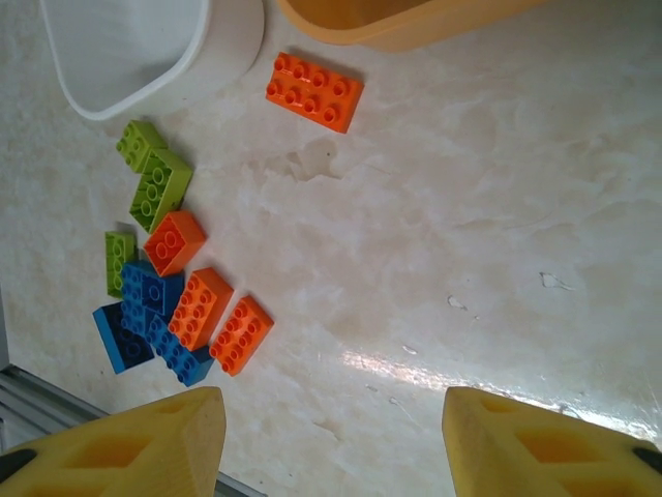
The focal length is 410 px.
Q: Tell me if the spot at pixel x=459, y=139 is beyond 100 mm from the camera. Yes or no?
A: yes
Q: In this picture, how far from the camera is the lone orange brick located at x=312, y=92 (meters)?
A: Close to 0.256 m.
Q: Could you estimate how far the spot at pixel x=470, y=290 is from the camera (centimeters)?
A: That's 23.3 cm.
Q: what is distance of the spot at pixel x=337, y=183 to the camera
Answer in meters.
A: 0.266 m or so.
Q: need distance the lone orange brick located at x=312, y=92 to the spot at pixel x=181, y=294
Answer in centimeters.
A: My estimate is 20.3 cm.
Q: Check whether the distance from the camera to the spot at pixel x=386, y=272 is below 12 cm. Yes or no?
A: no
